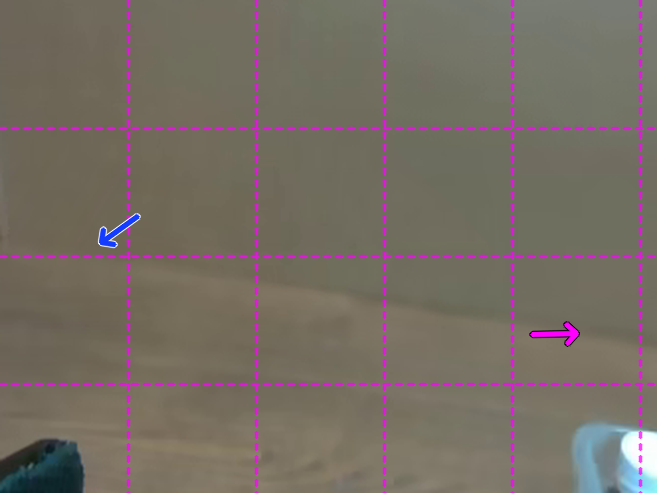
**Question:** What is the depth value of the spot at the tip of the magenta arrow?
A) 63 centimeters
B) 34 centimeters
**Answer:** A

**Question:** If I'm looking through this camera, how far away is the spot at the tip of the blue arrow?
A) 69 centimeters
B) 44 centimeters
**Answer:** A

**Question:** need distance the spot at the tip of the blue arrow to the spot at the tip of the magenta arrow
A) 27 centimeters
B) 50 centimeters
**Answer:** B

